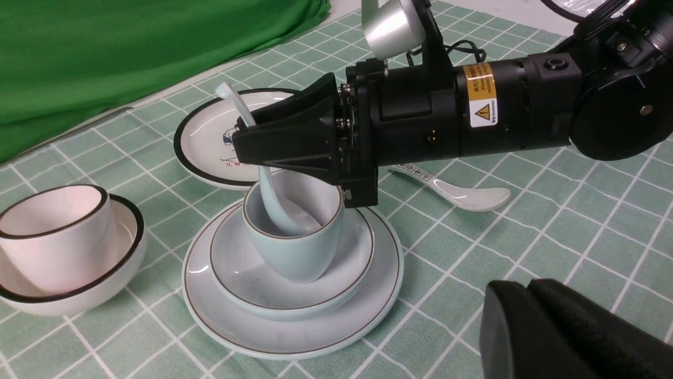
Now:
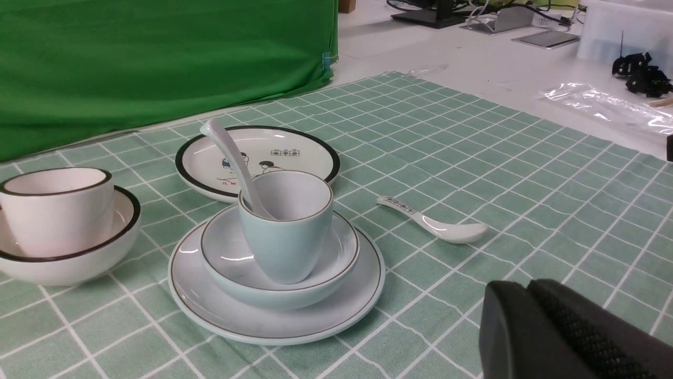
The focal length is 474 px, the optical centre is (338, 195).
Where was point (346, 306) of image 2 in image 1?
[366, 305]
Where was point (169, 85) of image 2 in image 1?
[155, 51]
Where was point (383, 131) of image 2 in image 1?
hidden
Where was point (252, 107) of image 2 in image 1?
[247, 60]
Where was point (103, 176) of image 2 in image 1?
[99, 197]
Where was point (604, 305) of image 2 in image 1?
[634, 271]
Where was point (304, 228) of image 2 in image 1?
[315, 240]
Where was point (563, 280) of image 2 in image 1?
[590, 244]
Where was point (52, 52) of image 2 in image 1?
[24, 40]
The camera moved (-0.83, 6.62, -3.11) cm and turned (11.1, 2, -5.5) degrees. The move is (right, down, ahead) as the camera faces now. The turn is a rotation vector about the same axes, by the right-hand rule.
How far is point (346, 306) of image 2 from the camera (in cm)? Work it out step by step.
In image 1: (366, 305)
Lens distortion: small
Corrected for the turn = (366, 305) rotated by (-11.1, -2, 5.5) degrees = (335, 409)
Parallax in y = 409 - 306 = 103 px
Pixels from centre = 409 - 195 = 214 px
Depth = (focal length * move down - pixels from centre * move ahead) / parallax = (474 * 6.62 - 214 * (-3.11)) / 103 = (3137.88 - (-665.54)) / 103 = 3803.42 / 103 = 36.9 cm
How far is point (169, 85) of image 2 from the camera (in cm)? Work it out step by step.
In image 1: (155, 51)
Lens distortion: small
Corrected for the turn = (155, 51) rotated by (-11.1, -2, 5.5) degrees = (154, 129)
Parallax in y = 129 - 85 = 44 px
Pixels from centre = 129 - 195 = -66 px
Depth = (focal length * move down - pixels from centre * move ahead) / parallax = (474 * 6.62 - (-66) * (-3.11)) / 44 = (3137.88 - 205.26) / 44 = 2932.62 / 44 = 66.7 cm
